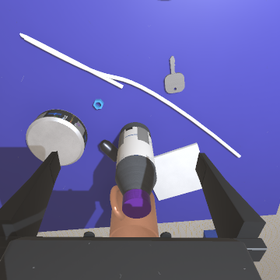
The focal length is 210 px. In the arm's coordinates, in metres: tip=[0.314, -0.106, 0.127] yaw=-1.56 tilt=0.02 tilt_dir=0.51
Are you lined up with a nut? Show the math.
Nut: at (99, 101)
Going straight down, the gripper lands at: (130, 90)
Error right in the image ~ -0.043 m
Error up in the image ~ -0.015 m
Image right, in the arm's axes = (cos(yaw), sin(yaw)) = (cos(-1.56), sin(-1.56)) = (0.011, -1.000)
Image up, in the arm's axes = (-sin(yaw), cos(yaw)) = (1.000, 0.011)
Move = error right * image right + error up * image up = -0.043 * (0.011, -1.000) + (-0.015) * (1.000, 0.011) = (-0.015, 0.043) m
Target = tip + move = (0.314, -0.106) + (-0.015, 0.043) = (0.299, -0.063) m
Distance to move = sqrt((-0.015)**2 + 0.043**2) = 0.046 m
Lined up (within 0.02 m)? 0.046 >= 0.02, so no
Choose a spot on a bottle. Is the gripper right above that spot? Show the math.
Bottle: at (135, 170)
Going straight down, the gripper lands at: (130, 90)
Error right in the image ~ 0.007 m
Error up in the image ~ -0.054 m
Image right, in the arm's axes = (cos(yaw), sin(yaw)) = (cos(-1.56), sin(-1.56)) = (0.011, -1.000)
Image up, in the arm's axes = (-sin(yaw), cos(yaw)) = (1.000, 0.011)
Move = error right * image right + error up * image up = 0.007 * (0.011, -1.000) + (-0.054) * (1.000, 0.011) = (-0.054, -0.008) m
Target = tip + move = (0.314, -0.106) + (-0.054, -0.008) = (0.260, -0.114) m
Distance to move = sqrt((-0.054)**2 + (-0.008)**2) = 0.055 m
Lined up (within 0.02 m)? 0.055 >= 0.02, so no
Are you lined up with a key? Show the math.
Key: at (174, 79)
Going straight down, the gripper lands at: (130, 90)
Error right in the image ~ 0.061 m
Error up in the image ~ 0.017 m
Image right, in the arm's axes = (cos(yaw), sin(yaw)) = (cos(-1.56), sin(-1.56)) = (0.011, -1.000)
Image up, in the arm's axes = (-sin(yaw), cos(yaw)) = (1.000, 0.011)
Move = error right * image right + error up * image up = 0.061 * (0.011, -1.000) + 0.017 * (1.000, 0.011) = (0.018, -0.061) m
Target = tip + move = (0.314, -0.106) + (0.018, -0.061) = (0.332, -0.167) m
Distance to move = sqrt(0.018**2 + (-0.061)**2) = 0.064 m
Lined up (within 0.02 m)? 0.064 >= 0.02, so no
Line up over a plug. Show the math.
Plug: at (109, 149)
Going straight down, the gripper lands at: (130, 90)
Error right in the image ~ -0.032 m
Error up in the image ~ -0.090 m
Image right, in the arm's axes = (cos(yaw), sin(yaw)) = (cos(-1.56), sin(-1.56)) = (0.011, -1.000)
Image up, in the arm's axes = (-sin(yaw), cos(yaw)) = (1.000, 0.011)
Move = error right * image right + error up * image up = -0.032 * (0.011, -1.000) + (-0.090) * (1.000, 0.011) = (-0.090, 0.031) m
Target = tip + move = (0.314, -0.106) + (-0.090, 0.031) = (0.224, -0.075) m
Distance to move = sqrt((-0.090)**2 + 0.031**2) = 0.095 m
Lined up before the move (within 0.02 m)? 0.095 >= 0.02, so no
